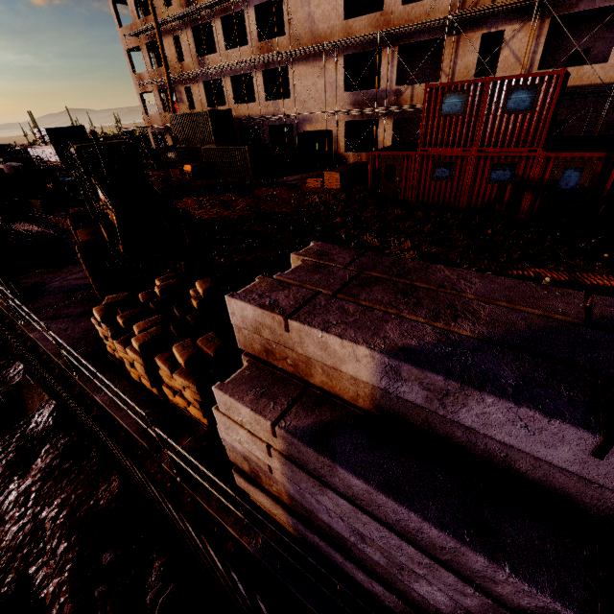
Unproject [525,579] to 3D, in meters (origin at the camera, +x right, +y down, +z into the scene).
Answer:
(1.29, 1.61, 1.81)

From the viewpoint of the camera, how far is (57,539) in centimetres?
968

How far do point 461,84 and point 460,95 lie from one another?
0.36 m

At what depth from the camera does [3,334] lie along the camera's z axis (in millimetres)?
12641

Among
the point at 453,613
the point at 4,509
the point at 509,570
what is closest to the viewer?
the point at 509,570

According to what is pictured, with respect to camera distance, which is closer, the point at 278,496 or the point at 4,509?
the point at 278,496

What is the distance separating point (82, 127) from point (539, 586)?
245 ft

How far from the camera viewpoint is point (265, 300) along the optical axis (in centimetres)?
324

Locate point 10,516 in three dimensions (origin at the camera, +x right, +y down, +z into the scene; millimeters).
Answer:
(-10533, 7436, 10891)

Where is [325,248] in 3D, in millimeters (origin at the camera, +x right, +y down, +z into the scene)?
(262, -814, 4305)

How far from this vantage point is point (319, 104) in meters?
24.4

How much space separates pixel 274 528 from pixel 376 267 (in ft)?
9.65

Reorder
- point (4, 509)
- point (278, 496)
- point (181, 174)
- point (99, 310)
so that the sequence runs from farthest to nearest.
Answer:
1. point (181, 174)
2. point (4, 509)
3. point (99, 310)
4. point (278, 496)

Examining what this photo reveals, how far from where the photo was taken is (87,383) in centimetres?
666

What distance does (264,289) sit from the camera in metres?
3.45

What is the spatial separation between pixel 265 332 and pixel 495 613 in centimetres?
274

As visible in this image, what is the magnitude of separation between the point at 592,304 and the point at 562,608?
2312 millimetres

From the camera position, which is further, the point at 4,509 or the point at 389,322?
the point at 4,509

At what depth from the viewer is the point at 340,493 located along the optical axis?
8.67 ft

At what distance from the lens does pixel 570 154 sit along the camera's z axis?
460 inches

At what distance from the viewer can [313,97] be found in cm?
2448

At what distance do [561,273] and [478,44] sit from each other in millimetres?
16367

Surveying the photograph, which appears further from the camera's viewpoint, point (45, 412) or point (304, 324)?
point (45, 412)
